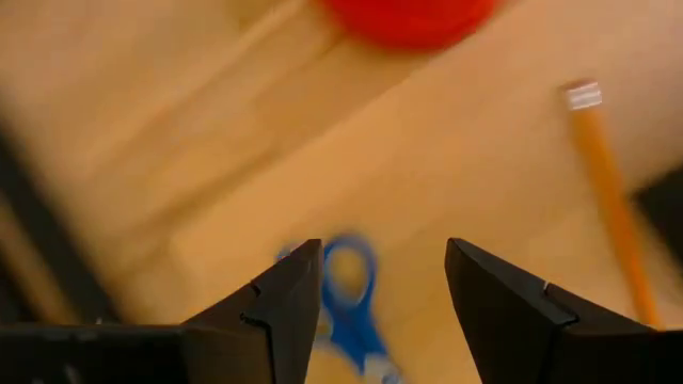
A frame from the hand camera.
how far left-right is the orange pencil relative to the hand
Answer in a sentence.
It's 154 millimetres to the right.
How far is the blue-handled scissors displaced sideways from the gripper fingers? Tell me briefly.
About 5 millimetres to the left, I think.
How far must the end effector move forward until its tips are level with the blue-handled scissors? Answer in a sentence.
The blue-handled scissors are 101 millimetres ahead.
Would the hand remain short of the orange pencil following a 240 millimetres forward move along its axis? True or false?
False.
